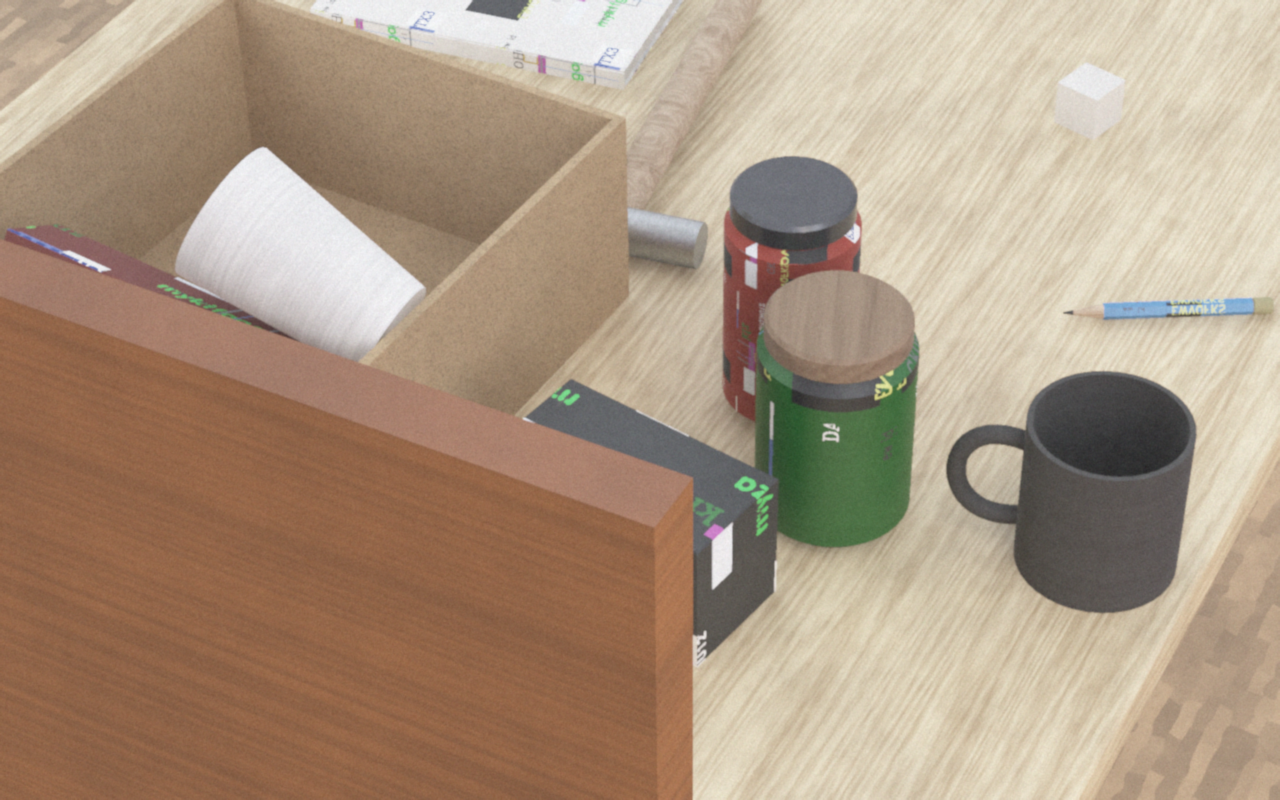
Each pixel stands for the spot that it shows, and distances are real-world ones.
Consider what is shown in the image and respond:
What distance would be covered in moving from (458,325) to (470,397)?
0.170 feet

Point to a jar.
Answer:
[837,406]

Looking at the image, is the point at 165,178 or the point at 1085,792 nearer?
the point at 1085,792

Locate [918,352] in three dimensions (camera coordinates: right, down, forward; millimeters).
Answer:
(135, -23, 1385)

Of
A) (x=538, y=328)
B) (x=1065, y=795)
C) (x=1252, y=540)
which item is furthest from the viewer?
(x=1252, y=540)

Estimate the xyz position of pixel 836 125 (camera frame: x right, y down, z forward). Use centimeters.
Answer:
(11.8, -16.4, 171.1)

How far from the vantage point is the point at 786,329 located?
136.8cm

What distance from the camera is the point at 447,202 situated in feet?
5.29

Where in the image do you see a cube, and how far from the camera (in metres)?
(1089, 101), 1.683 metres

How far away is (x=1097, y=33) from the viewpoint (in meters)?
1.78

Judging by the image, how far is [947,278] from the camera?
1597mm

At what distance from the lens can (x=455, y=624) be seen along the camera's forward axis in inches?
29.04

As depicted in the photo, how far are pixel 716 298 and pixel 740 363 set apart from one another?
11.3 cm

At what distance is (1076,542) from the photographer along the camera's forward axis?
1368mm

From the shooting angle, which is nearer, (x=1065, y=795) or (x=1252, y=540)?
(x=1065, y=795)

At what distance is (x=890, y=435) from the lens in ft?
4.55

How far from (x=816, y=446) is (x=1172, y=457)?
17.6 cm

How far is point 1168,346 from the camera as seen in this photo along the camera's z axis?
1.55m

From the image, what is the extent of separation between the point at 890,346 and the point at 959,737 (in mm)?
187
